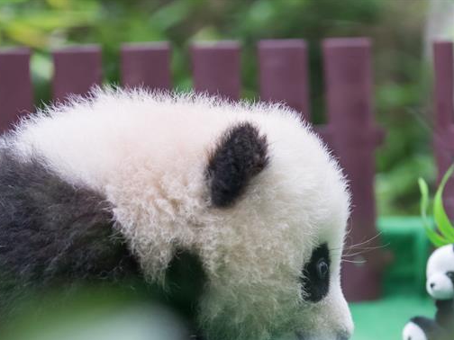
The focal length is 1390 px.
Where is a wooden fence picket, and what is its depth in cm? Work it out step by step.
Position in the image: (356, 155)
Edges: (345, 38), (368, 299)
Span in pixels = sqrt((368 - 345)^2 + (299 - 38)^2) = 262 px
Real span ≈ 39.5 cm
Depth = focal length * real span / span in pixels = 1390 * 39.5 / 262 = 209.6 cm
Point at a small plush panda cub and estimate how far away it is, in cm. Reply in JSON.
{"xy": [443, 289], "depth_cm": 162.5}
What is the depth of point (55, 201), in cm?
127.0
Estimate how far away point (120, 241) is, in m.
1.264
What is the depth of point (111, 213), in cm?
126.7
